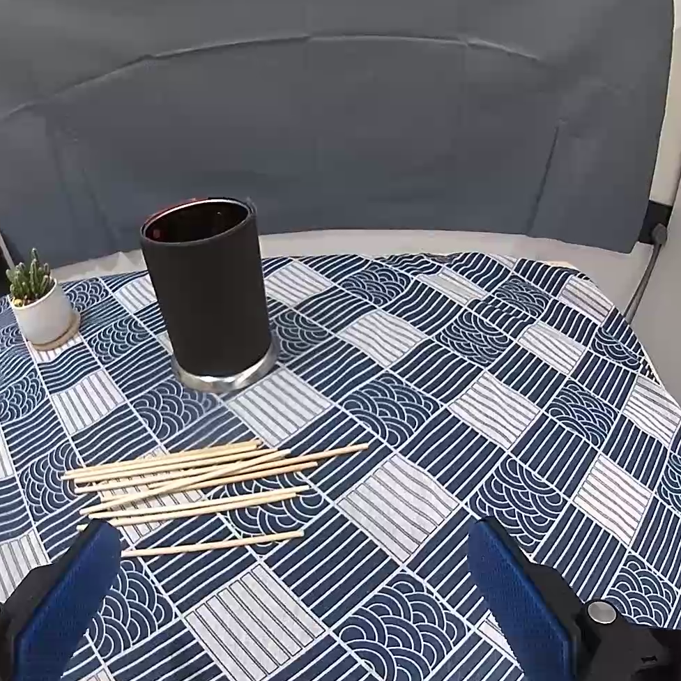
The width of the black cylindrical holder located at (x=202, y=254) is 97 millimeters.
The depth of the blue-and-white checked cloth located at (x=496, y=387) is 400 millimeters.
Between the black cylindrical holder located at (x=202, y=254) and the small potted succulent located at (x=43, y=311), the one closer to the camera is the black cylindrical holder.
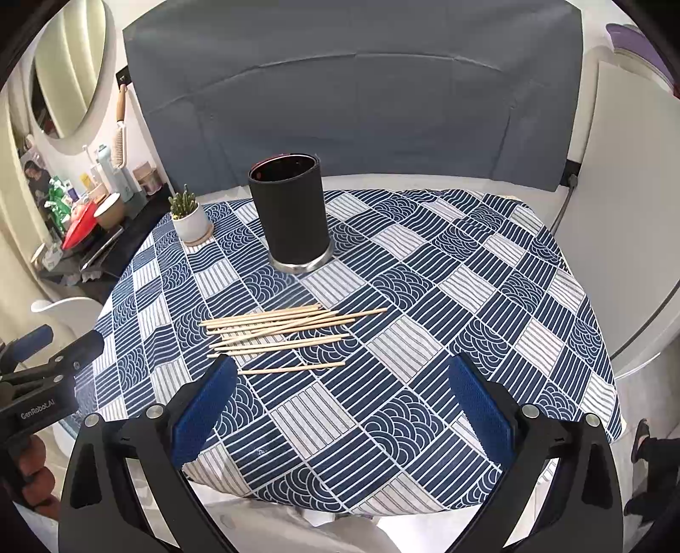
The depth of the grey upholstered backrest located at (x=421, y=87) is 430 millimeters.
Between the black cylindrical holder located at (x=287, y=191) and the small potted succulent located at (x=190, y=219), the one closer to the camera is the black cylindrical holder.
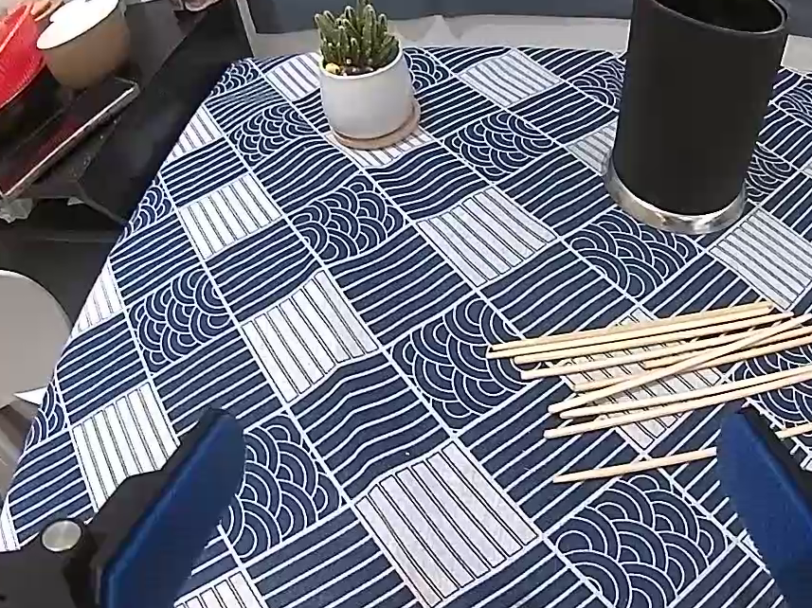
The depth of the red plastic basket located at (x=18, y=62) is 430 millimeters.
Between the black cylindrical holder located at (x=708, y=37) and the small potted succulent located at (x=366, y=80), the one closer to the camera is the black cylindrical holder.
